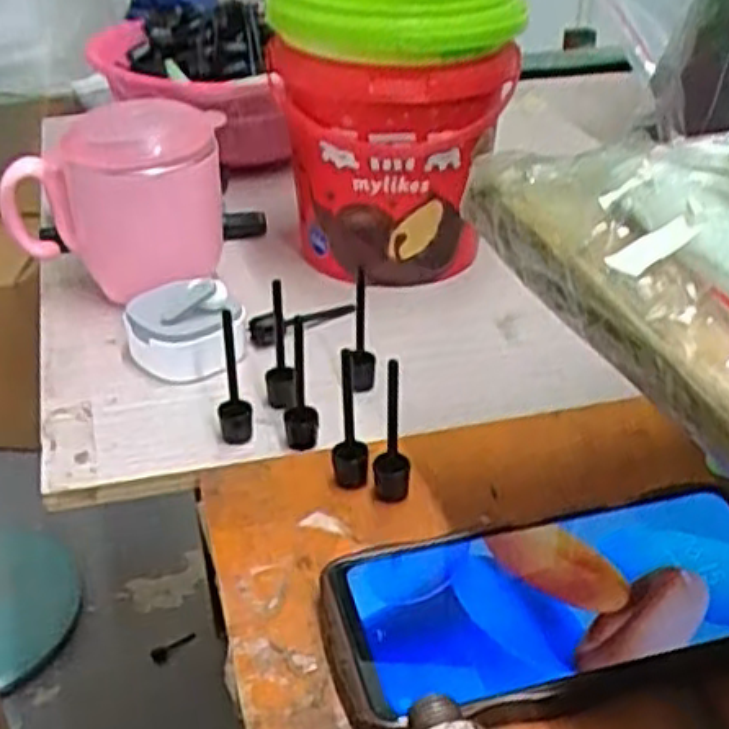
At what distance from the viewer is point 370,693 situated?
311 millimetres

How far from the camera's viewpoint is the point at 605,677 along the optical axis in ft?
1.032

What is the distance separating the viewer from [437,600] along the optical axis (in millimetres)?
340

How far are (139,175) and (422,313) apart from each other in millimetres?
161

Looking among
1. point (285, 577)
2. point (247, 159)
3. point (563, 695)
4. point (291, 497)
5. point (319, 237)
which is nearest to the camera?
point (563, 695)

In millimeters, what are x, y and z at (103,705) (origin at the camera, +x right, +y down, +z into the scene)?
(-312, 408, 1185)

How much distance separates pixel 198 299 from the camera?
1.567 feet

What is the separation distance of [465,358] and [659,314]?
242mm

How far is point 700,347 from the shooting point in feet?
0.809

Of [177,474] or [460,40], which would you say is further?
[460,40]

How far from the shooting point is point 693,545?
36.0 centimetres

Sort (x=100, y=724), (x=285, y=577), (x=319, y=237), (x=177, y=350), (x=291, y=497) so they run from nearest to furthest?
(x=285, y=577), (x=291, y=497), (x=177, y=350), (x=319, y=237), (x=100, y=724)

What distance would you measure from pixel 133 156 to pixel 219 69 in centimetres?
20.4

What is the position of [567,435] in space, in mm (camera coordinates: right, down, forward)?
(90, 32, 437)

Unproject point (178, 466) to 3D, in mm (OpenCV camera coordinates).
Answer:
(-79, 44, 425)

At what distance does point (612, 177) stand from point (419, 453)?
163mm

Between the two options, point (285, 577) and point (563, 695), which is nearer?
point (563, 695)

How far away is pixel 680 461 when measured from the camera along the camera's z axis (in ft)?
1.386

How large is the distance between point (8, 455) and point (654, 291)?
4.588 ft

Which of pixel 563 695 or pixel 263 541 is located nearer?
pixel 563 695

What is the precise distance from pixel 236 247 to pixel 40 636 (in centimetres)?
111.8

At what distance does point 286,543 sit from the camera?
1.253 ft

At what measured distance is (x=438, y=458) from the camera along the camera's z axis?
1.418 ft
